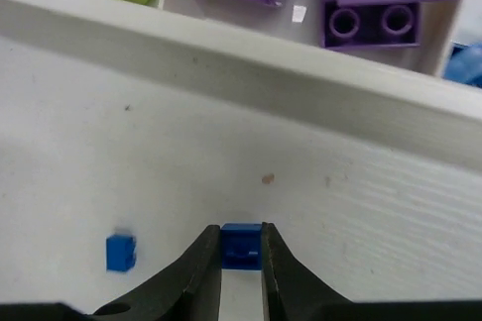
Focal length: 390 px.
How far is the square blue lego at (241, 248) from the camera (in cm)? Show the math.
True span ≈ 1.7 cm
Edges: (241, 224), (241, 269)
Span in the image = 269 - 224 = 45 px
Distance = focal length × true span / span in the image = 390 × 1.7 / 45 = 14.7 cm
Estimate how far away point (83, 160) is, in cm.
18.2
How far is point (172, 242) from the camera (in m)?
0.178
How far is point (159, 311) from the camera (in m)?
0.072
